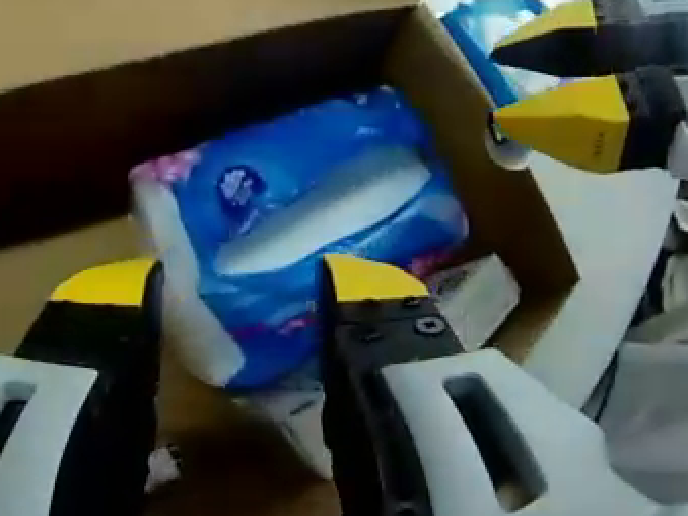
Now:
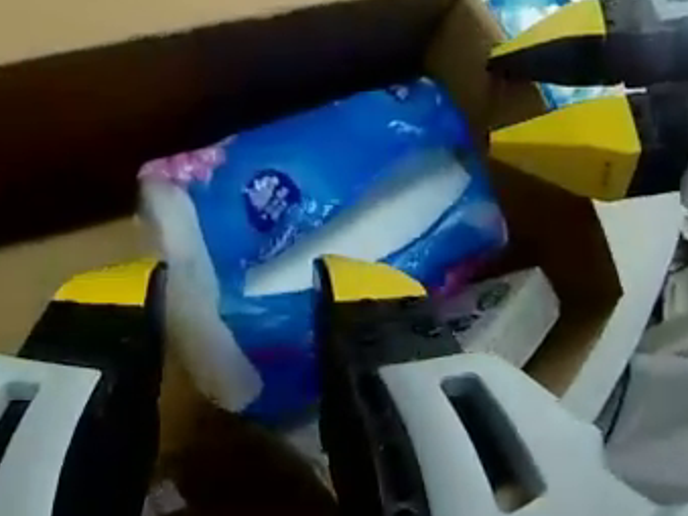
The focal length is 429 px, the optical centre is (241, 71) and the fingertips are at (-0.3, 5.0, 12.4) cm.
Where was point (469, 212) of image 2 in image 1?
[429, 205]
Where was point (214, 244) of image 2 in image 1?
[193, 233]
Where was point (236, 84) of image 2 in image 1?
[215, 95]
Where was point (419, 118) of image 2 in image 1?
[379, 122]
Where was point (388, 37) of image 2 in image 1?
[350, 51]
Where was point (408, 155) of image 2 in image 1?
[367, 153]
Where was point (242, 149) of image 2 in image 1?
[217, 151]
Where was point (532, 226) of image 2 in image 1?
[491, 220]
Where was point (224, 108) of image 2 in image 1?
[202, 117]
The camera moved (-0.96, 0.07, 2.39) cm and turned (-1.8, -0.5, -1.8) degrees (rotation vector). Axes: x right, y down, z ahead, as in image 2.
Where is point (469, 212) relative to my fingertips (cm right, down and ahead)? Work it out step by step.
Same point in image 1: (429, 205)
Lens distortion: too large to triangulate
Depth ≈ 14.1 cm
Right of the camera ≈ 8.7 cm
Down from the camera ≈ 5.4 cm
Offset = (right, down, depth) - fingertips = (8.7, 5.4, 14.1) - (-0.3, 5.0, 12.4) = (9.0, 0.4, 1.7) cm
Is that point where the fingertips would close? no
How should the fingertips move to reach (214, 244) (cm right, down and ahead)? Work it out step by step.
Same point in image 1: (193, 233)
Lens distortion: small
With the camera's turn undone = (193, 233) rotated by (1.8, 0.5, 1.8) degrees = (193, 216)
Disparity in y = 216 - 244 = -28 px
Pixels from centre = 216 - 71 = 145 px
Depth = (focal length × move down - pixels from centre × move ahead) / disparity = (429 × 0.07 - 145 × 2.39) / (-28) = (30.03 - 346.55) / (-28) = -316.52 / (-28) = 11.3 cm
Right of the camera ≈ -0.8 cm
Down from the camera ≈ 4.8 cm
Offset = (right, down, depth) - fingertips = (-0.8, 4.8, 11.3) - (-0.3, 5.0, 12.4) = (-0.5, -0.2, -1.1) cm
Is that point where the fingertips would close? yes
